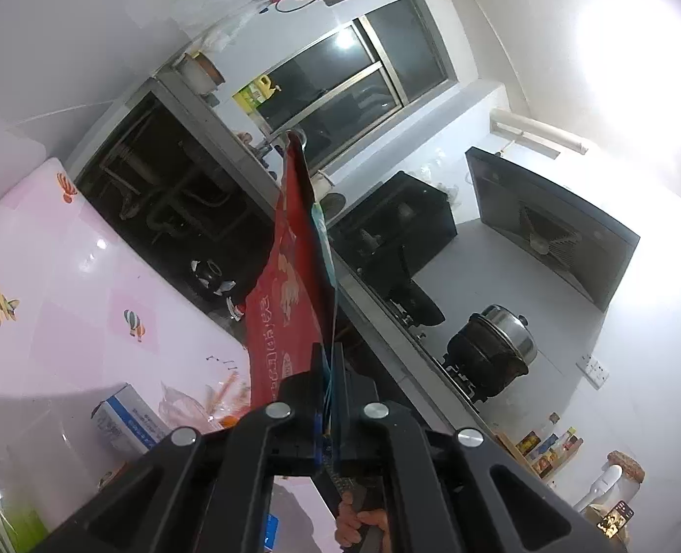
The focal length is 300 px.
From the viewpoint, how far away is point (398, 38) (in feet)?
5.249

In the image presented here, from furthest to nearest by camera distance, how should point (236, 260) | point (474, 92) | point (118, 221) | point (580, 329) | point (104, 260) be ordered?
point (474, 92) > point (236, 260) > point (118, 221) > point (580, 329) > point (104, 260)

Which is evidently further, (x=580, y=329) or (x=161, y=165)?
(x=161, y=165)

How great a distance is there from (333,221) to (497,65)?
6.060 ft

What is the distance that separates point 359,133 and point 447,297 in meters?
1.277

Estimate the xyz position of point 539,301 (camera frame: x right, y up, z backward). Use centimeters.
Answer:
(93.3, -11.4, -118.6)

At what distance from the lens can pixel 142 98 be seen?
29.52 inches

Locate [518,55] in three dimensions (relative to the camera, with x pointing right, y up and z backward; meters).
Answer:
(1.302, 1.581, -1.438)

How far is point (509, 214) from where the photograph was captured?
130.5 cm

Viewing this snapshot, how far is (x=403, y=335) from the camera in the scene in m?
0.866

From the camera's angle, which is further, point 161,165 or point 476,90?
point 476,90

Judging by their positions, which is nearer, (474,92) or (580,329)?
(580,329)

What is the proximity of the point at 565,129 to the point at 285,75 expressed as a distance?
1.994m

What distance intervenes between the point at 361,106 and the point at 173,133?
4.080 ft

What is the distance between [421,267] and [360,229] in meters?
0.400

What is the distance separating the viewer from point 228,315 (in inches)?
46.45

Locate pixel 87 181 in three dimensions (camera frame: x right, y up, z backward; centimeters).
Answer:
(-125.7, 47.8, -105.2)

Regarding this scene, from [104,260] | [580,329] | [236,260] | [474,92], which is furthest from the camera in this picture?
[474,92]

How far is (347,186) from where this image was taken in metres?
1.846

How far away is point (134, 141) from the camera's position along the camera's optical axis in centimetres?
110.9

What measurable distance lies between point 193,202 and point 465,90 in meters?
2.092

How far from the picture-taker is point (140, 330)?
0.365 metres

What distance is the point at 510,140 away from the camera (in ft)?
5.810
